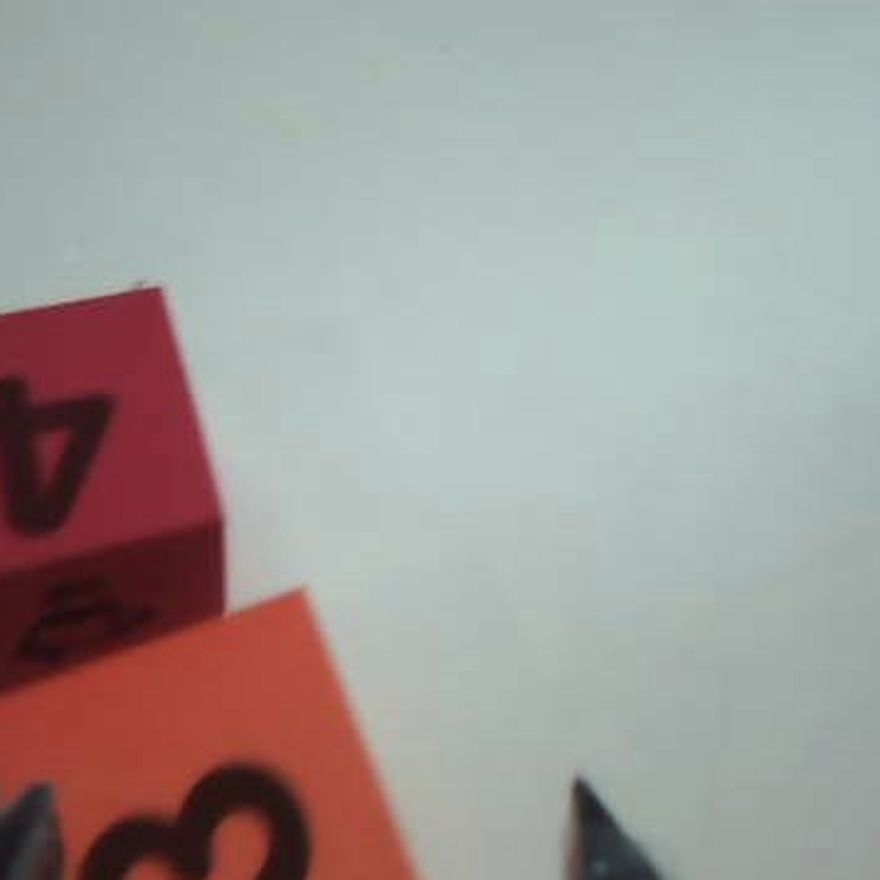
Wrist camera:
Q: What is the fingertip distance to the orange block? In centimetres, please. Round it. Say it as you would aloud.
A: seven centimetres
